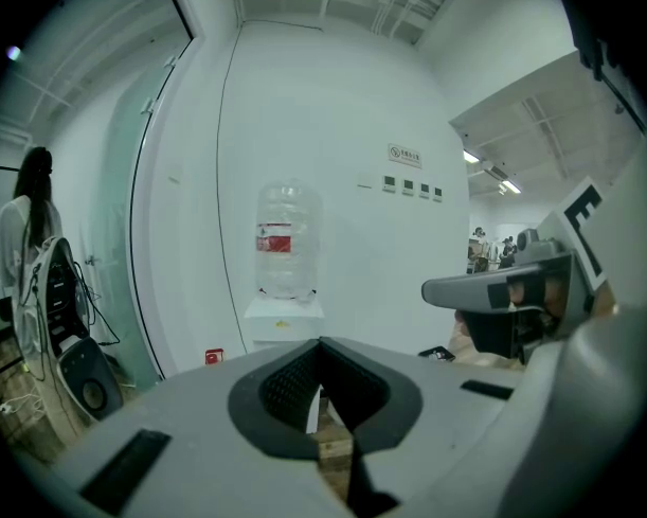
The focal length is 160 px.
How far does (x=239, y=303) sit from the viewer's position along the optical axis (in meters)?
0.732

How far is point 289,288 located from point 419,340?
109.7 cm

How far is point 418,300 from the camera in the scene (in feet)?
3.205

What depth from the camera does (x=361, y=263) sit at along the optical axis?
85.9cm

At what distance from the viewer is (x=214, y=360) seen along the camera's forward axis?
26.04 inches

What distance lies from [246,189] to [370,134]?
0.765 m

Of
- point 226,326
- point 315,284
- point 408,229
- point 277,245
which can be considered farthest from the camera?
point 408,229

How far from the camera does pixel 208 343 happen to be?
2.351ft

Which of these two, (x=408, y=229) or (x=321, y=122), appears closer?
(x=321, y=122)

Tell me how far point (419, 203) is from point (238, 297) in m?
1.176

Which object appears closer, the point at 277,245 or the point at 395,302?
the point at 277,245

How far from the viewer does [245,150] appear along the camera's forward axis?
2.149ft

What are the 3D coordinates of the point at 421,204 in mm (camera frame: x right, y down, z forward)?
(628, -344, 903)

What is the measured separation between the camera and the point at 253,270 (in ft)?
2.396

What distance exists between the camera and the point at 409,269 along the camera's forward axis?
93.1 cm

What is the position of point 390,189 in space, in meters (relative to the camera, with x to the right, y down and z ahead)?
(0.387, -0.405, 0.847)

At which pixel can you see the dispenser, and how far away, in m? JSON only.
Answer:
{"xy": [284, 322], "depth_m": 0.527}

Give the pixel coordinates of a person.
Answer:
[28, 226]

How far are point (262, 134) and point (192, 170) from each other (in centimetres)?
40.1
